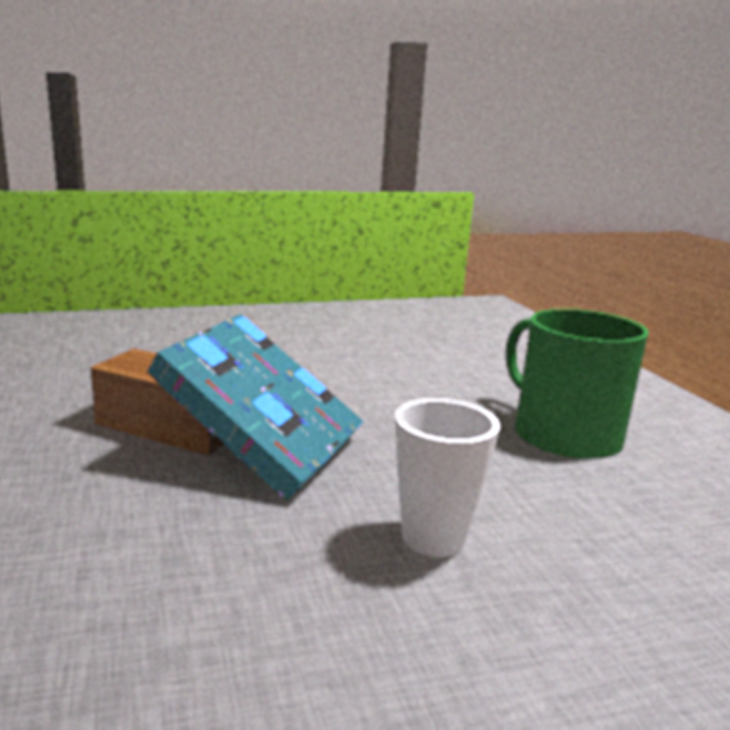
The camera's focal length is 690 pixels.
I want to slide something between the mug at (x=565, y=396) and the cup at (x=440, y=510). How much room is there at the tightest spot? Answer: 5.1 inches
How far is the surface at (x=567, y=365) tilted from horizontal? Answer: 90°
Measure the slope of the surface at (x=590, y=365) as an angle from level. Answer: 90°
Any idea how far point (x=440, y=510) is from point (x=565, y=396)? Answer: 7.1 inches
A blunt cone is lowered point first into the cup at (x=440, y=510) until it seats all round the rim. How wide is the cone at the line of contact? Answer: 2.0 inches
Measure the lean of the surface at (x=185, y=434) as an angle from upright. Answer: 0°
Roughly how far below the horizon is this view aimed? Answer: 20°
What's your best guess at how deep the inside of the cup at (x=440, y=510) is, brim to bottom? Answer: 2.9 inches
